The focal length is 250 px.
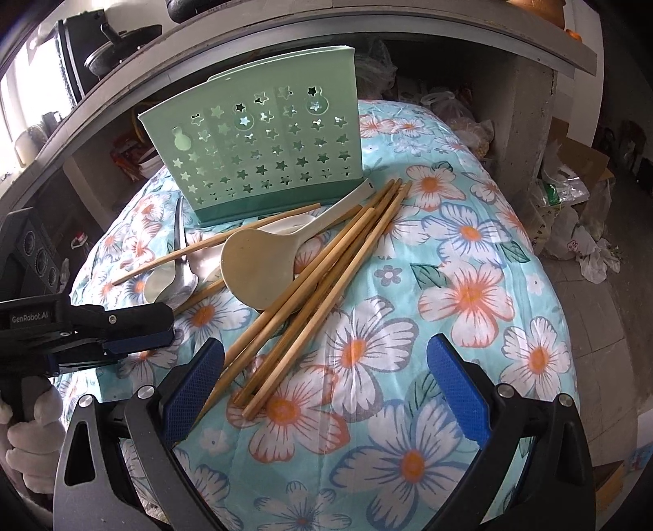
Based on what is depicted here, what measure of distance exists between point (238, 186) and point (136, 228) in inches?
6.35

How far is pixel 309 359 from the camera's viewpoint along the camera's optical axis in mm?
145

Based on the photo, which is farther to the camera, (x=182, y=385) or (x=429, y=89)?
(x=429, y=89)

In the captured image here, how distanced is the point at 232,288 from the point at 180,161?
0.462ft

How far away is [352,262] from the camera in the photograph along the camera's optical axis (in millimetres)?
177

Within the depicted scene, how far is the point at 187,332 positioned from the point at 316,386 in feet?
0.341

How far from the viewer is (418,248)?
0.602 feet

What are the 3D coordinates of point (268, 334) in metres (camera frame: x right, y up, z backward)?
(-0.034, -0.040, -0.151)

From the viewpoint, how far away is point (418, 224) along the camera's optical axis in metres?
0.193

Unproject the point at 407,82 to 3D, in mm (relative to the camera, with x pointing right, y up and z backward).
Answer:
(270, 608, -614)

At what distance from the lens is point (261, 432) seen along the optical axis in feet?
0.384

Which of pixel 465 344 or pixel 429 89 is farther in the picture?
pixel 429 89

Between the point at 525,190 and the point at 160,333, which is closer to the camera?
the point at 160,333

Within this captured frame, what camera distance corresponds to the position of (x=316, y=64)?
13.4 cm

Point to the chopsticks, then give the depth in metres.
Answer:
[303,288], 0.167 metres

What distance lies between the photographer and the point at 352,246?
0.617 ft

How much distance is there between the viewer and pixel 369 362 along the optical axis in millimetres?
137

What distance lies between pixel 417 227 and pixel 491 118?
0.579 meters
